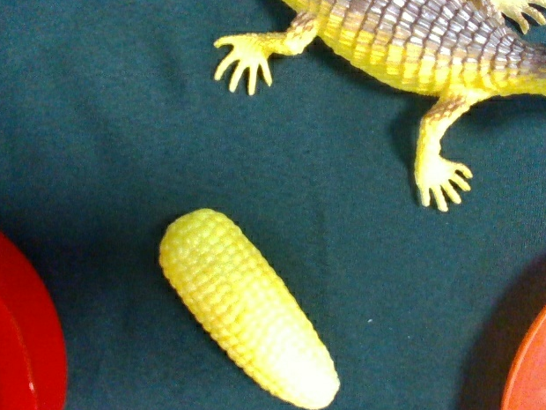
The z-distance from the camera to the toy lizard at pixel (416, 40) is 19.6 cm.
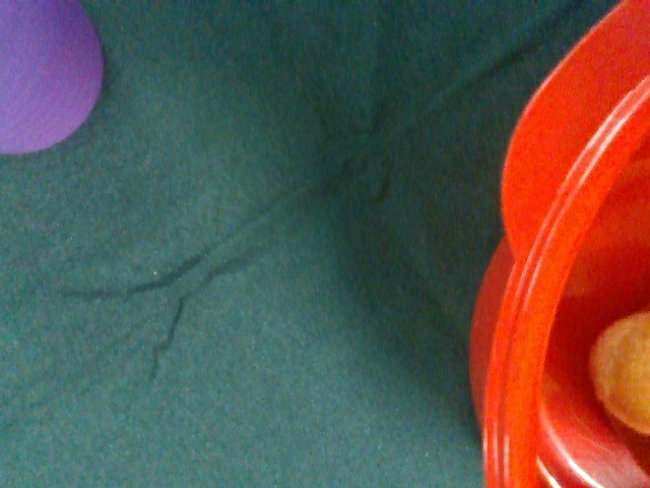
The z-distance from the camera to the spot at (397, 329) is 20.6 cm.
